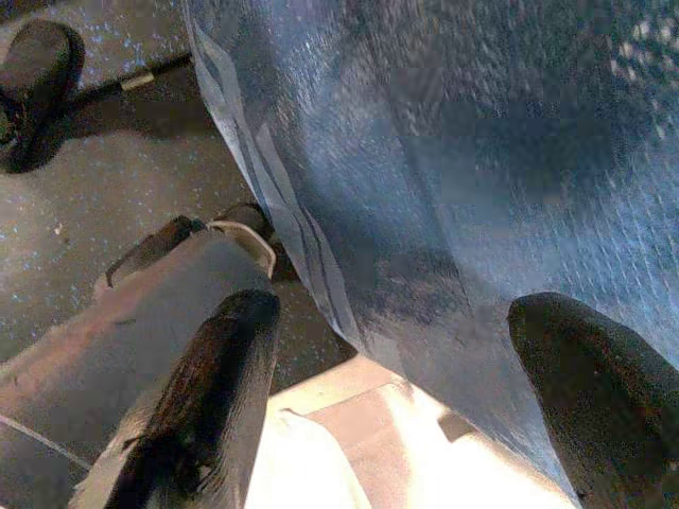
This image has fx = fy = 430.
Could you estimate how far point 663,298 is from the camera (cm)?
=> Roughly 8.6 centimetres from the viewpoint.
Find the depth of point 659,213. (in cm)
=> Estimated at 8.0 centimetres.
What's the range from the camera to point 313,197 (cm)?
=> 21.5 centimetres from the camera.
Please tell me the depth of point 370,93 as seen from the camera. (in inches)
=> That's 5.4 inches.
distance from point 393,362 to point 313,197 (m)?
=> Roughly 0.106 metres in a straight line.
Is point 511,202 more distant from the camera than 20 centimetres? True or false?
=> False.
